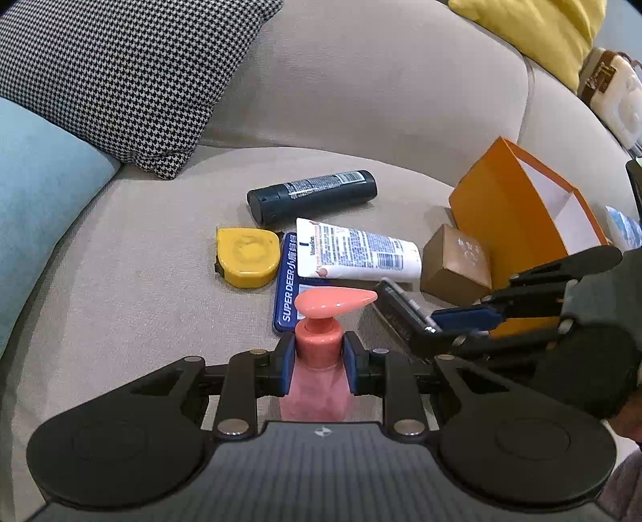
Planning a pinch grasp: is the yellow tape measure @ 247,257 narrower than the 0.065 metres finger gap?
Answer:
yes
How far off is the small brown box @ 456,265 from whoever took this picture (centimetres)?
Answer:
23.9 centimetres
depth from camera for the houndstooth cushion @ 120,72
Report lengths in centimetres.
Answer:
19.1 centimetres
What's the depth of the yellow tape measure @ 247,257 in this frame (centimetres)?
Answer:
22.2 centimetres
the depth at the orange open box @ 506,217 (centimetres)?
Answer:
25.2 centimetres
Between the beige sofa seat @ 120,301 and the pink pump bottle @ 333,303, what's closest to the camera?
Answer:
the pink pump bottle
